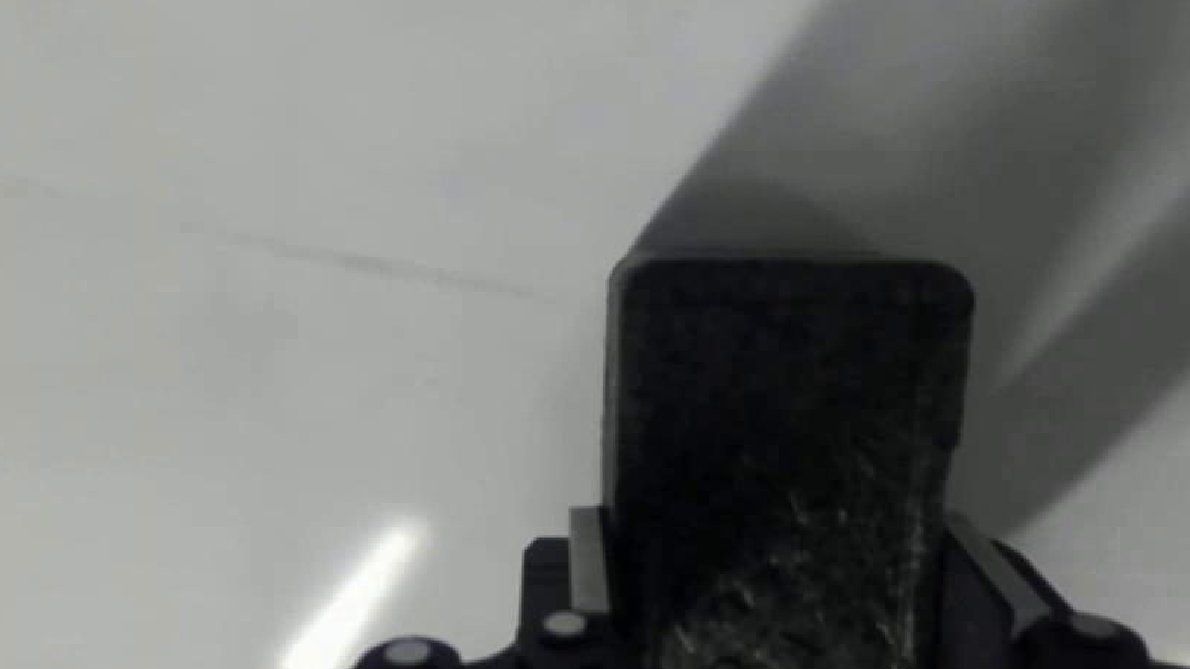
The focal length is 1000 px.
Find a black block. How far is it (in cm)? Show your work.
Position in the image: (776, 401)
Opposite edges: (602, 504), (940, 531)
Apparent size = sqrt((940 - 602)**2 + (531 - 504)**2) = 339 px
Real size ~ 4.9 cm
Distance from the camera = focal length * real size / apparent size = 1000 * 4.9 / 339 = 14.5 cm
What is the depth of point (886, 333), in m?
0.139
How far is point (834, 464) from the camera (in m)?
0.143
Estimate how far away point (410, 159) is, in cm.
16.1
